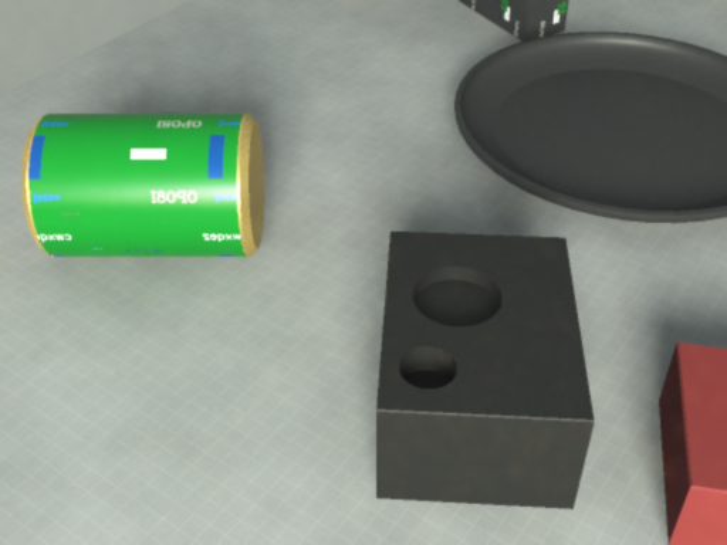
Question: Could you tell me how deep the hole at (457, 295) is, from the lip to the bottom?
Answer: 0.008 metres.

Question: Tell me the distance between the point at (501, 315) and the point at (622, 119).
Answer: 0.264 metres.

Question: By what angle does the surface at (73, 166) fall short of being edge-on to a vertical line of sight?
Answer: 50°.

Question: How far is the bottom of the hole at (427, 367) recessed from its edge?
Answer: 0.014 metres.

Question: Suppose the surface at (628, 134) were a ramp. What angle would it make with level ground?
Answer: 0°.

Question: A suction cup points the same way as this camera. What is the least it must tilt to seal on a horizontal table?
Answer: 49°.

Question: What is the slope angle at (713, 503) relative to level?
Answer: 90°.

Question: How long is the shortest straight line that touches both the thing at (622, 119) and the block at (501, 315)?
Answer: 0.078 metres.

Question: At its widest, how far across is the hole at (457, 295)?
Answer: 0.037 metres.

